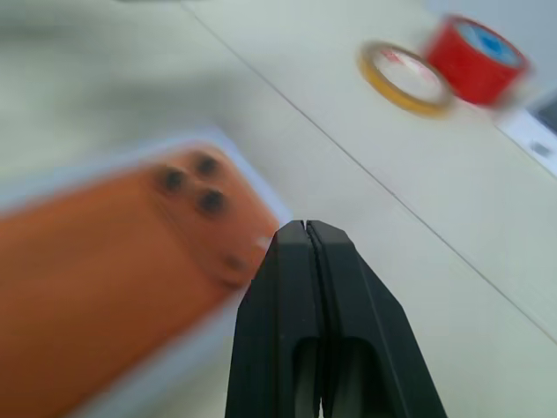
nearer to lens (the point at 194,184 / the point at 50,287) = The point at 50,287.
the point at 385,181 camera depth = 27.4 cm.
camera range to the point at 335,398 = 6.5 cm.
